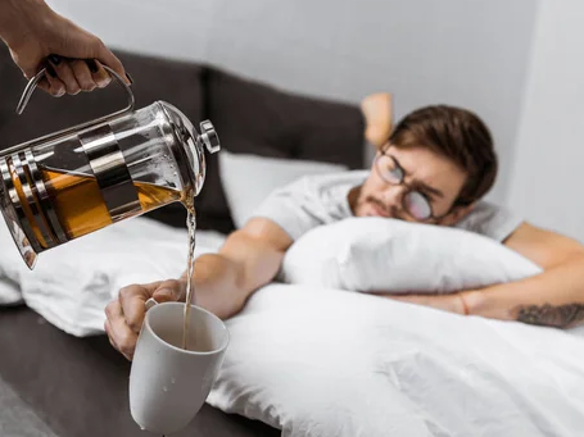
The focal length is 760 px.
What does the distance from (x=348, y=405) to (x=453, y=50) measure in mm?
1963

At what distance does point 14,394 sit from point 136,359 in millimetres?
670

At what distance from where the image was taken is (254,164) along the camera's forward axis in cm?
178

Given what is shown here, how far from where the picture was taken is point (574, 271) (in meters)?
1.28

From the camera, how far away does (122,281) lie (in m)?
1.02

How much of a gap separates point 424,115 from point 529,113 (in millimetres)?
1545

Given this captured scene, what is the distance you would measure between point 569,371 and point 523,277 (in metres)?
0.30

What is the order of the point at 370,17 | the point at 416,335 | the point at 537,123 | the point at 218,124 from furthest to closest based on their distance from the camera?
the point at 537,123
the point at 370,17
the point at 218,124
the point at 416,335

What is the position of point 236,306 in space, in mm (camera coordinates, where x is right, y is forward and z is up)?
(-74, 1013, -118)

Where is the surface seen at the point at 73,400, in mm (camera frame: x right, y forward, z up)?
(-317, 1107, -265)

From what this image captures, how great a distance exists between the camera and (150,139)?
70cm

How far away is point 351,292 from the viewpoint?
3.32 feet

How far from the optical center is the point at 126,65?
158cm

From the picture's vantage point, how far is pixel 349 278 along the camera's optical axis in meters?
1.10

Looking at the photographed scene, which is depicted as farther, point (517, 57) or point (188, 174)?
point (517, 57)

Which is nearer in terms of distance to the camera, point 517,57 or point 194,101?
point 194,101

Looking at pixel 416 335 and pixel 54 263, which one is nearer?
pixel 416 335

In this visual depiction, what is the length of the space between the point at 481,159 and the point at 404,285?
0.35 meters

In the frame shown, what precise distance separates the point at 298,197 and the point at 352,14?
1088 millimetres

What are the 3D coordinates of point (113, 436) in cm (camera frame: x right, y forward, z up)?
(-23, 99, -28)

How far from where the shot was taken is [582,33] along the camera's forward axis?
2.64 meters

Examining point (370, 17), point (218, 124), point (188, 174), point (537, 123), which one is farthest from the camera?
point (537, 123)

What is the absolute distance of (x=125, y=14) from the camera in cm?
164
